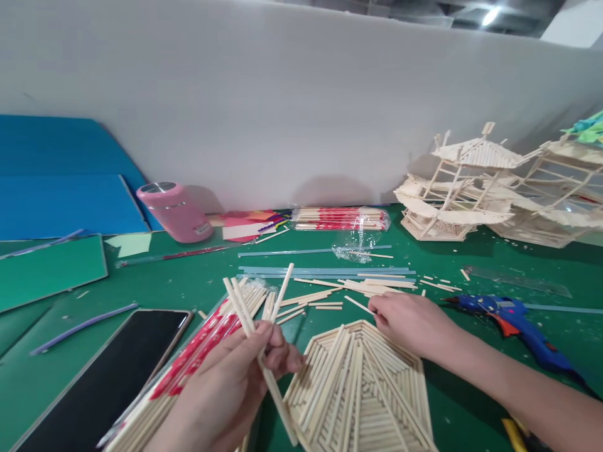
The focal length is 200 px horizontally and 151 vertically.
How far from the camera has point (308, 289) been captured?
0.320m

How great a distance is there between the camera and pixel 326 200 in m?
0.482

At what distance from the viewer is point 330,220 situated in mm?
446

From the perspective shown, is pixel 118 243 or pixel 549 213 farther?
pixel 118 243

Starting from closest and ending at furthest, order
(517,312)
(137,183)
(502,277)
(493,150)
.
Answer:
(517,312) < (493,150) < (502,277) < (137,183)

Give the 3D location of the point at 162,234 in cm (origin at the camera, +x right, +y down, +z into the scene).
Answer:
(-28.9, 2.2, 46.3)

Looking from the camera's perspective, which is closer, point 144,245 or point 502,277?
point 502,277

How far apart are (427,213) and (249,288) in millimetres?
346

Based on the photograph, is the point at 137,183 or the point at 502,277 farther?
the point at 137,183

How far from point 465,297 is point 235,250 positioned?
397 millimetres

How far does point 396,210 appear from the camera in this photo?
20.34 inches

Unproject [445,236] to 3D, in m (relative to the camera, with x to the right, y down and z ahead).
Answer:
(0.320, 0.031, 0.398)

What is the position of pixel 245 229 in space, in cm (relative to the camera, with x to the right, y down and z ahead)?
(-11.7, 0.8, 44.5)

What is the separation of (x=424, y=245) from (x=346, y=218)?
18.9 centimetres

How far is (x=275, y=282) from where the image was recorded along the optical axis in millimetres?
329

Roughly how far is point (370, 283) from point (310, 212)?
238mm

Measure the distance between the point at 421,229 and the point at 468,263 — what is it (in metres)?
0.123

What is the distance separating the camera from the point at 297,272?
0.348m

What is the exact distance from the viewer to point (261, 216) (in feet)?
1.577

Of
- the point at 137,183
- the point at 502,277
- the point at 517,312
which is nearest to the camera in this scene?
the point at 517,312

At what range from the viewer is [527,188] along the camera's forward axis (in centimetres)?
41.3

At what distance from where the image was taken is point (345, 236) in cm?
40.0

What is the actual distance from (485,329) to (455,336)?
14.4 centimetres
